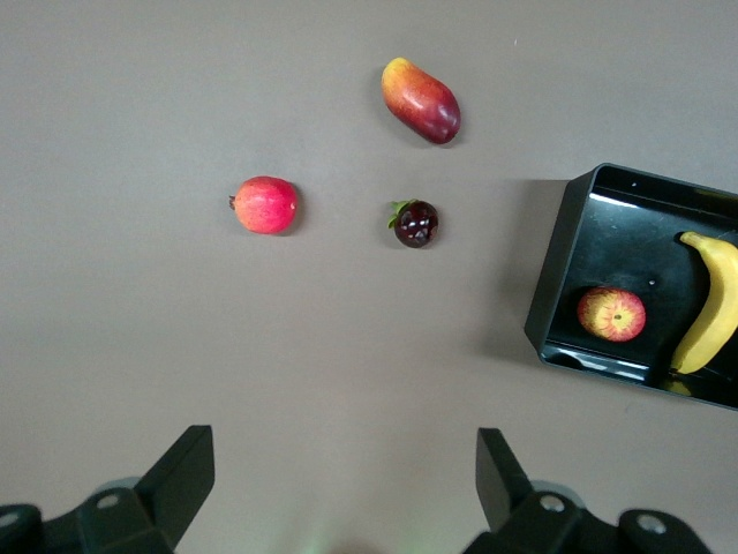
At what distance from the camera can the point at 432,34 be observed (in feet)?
1.897

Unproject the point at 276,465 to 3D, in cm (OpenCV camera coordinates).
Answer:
(-14.8, 28.1, 68.2)

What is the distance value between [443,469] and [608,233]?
0.412 metres

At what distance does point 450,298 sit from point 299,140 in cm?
30.1

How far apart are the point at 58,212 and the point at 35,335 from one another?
19.2 centimetres

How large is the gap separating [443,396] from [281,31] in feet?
1.802

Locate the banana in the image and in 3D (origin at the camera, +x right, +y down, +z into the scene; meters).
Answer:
(706,307), at (0.449, 0.034, 0.596)

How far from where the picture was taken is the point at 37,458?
703 mm

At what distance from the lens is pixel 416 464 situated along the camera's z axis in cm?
66.9

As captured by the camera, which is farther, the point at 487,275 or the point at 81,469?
the point at 81,469

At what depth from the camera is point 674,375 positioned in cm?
62.0

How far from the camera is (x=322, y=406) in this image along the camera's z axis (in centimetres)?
66.4

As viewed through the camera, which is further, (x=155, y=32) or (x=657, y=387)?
(x=155, y=32)

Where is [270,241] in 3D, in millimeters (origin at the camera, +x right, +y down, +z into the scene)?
(-144, -57, 630)

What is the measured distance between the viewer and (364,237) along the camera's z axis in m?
0.622

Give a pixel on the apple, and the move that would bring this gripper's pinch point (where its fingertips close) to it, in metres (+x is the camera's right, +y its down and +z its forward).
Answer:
[610,314], offset (0.308, -0.022, 0.392)

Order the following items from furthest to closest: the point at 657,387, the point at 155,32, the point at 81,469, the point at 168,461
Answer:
the point at 81,469, the point at 155,32, the point at 657,387, the point at 168,461

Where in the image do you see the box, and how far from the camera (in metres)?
[554,290], 0.535 metres

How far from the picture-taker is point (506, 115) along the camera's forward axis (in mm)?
588

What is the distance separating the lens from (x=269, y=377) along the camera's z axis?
2.169 ft
